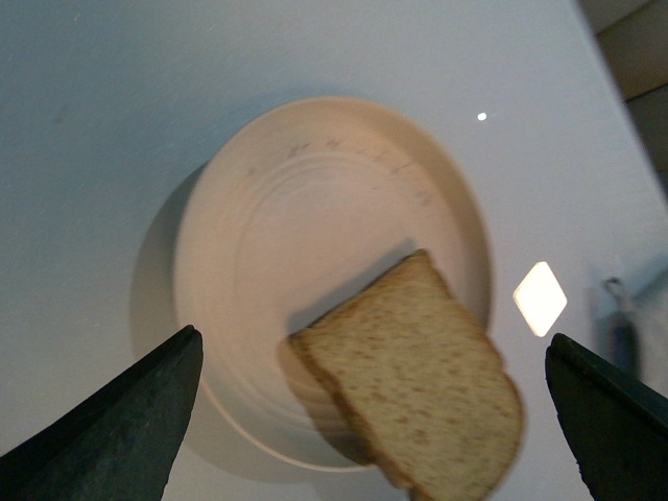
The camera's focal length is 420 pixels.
### Could you estimate how far the surface at (515,118) is from the camera? Use a full sentence.
The surface at (515,118) sits 391 millimeters from the camera.

### The surface at (174,184) and the surface at (604,406): which one is nearer to the camera? Use a full sentence.
In the depth comparison of the surface at (174,184) and the surface at (604,406), the closer one is the surface at (604,406).

### Estimate the true distance between the surface at (515,118) and the surface at (604,406). Use a full sentence.
The vector from the surface at (515,118) to the surface at (604,406) has a length of 370 millimeters.

### Which is closer to where the photo was taken from, the surface at (30,128) or the surface at (421,282)? Use a full sentence.
Of the surface at (421,282) and the surface at (30,128), the one nearer the lens is the surface at (30,128).

